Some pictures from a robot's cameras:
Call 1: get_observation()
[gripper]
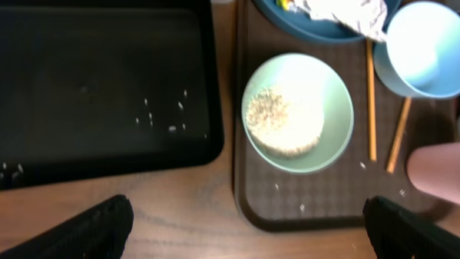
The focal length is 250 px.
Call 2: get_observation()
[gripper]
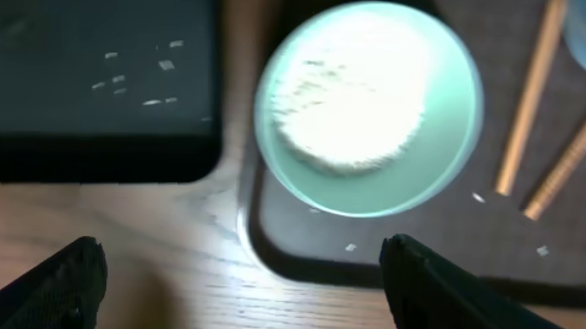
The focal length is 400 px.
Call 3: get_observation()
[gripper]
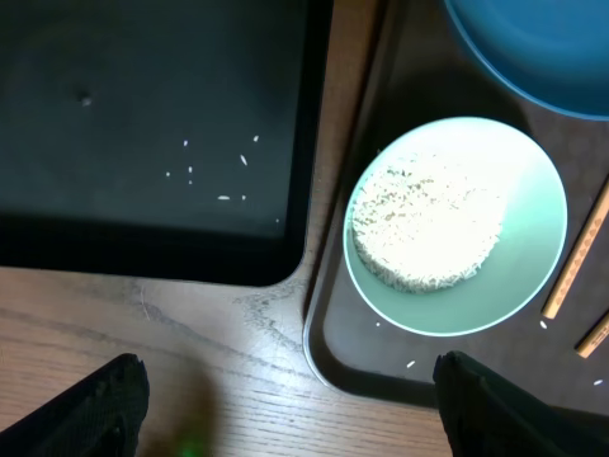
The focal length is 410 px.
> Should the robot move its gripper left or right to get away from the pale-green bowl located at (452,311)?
left
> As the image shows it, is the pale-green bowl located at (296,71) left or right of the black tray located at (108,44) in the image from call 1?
right
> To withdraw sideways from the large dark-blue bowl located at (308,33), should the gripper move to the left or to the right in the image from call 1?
left
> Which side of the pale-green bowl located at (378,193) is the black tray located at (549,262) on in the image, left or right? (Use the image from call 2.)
right
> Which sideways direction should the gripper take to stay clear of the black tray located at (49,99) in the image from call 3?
right
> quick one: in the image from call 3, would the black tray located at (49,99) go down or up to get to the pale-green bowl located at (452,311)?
down
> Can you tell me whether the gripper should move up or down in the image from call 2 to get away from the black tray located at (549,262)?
up
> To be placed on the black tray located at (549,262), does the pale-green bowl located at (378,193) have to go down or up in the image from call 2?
down
